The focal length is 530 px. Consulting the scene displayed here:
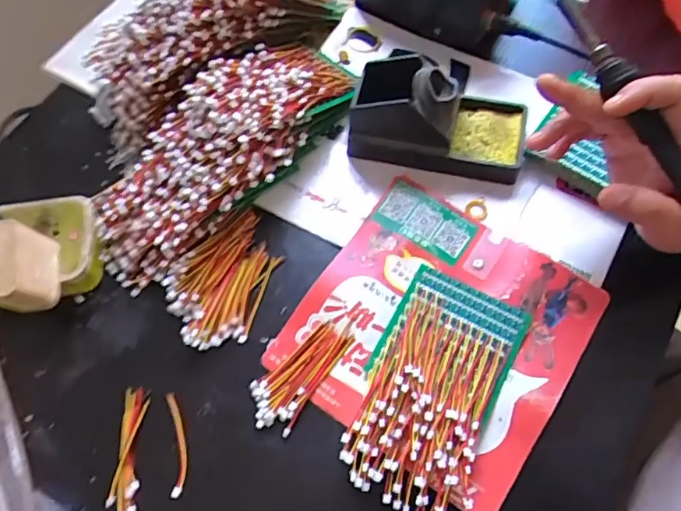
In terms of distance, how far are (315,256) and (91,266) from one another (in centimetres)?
18.7

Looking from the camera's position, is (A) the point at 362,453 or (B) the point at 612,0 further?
(B) the point at 612,0

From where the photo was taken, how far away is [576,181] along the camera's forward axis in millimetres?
455

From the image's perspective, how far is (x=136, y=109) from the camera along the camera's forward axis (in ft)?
1.575

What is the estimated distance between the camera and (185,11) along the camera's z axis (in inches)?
17.72

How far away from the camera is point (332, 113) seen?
0.487 metres

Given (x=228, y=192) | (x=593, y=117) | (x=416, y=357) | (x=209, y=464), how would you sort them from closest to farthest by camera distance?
(x=593, y=117)
(x=416, y=357)
(x=228, y=192)
(x=209, y=464)

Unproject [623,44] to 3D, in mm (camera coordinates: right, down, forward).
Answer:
(289, -216, 546)

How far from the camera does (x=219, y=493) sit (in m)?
0.493

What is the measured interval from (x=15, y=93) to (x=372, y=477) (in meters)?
0.614

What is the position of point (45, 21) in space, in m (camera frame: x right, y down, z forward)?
(-0.308, -0.245, 0.559)

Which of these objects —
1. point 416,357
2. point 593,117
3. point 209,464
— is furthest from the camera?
point 209,464

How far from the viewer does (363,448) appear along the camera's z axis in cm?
36.4

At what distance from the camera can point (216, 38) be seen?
467mm

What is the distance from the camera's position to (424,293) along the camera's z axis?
42.4cm

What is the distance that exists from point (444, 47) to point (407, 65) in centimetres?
10.8

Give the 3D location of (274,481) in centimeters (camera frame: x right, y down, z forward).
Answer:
(-6.3, 21.6, 51.1)

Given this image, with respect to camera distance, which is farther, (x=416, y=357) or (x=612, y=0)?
(x=612, y=0)

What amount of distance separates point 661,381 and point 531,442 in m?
0.149

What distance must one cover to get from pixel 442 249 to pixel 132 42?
1.053ft

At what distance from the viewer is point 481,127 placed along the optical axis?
470 mm

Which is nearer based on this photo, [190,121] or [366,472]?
[366,472]

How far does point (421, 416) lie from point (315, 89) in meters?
0.282
